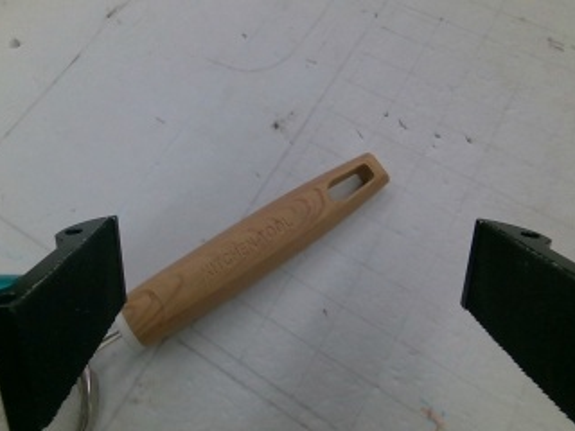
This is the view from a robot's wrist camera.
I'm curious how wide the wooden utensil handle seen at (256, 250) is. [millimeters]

23 millimeters

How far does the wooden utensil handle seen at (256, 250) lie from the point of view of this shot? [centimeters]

14.9 centimeters

